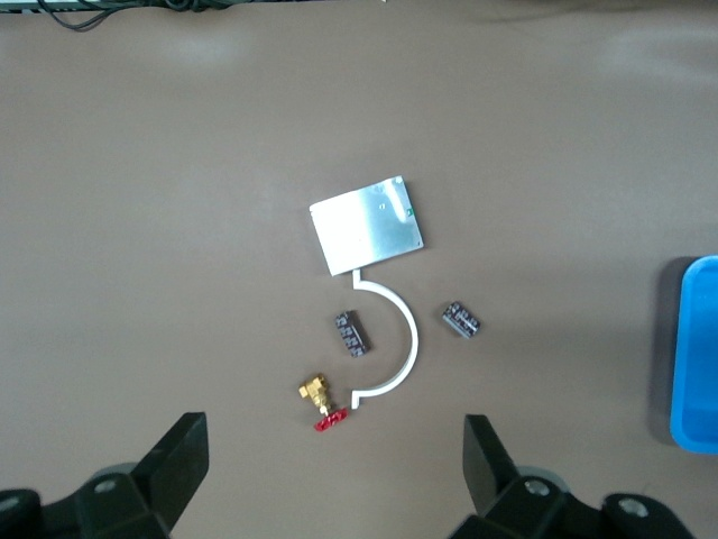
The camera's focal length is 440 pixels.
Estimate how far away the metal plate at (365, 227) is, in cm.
59.3
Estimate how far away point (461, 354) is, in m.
0.62
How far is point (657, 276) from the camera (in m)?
0.59
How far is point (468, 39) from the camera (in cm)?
58.8
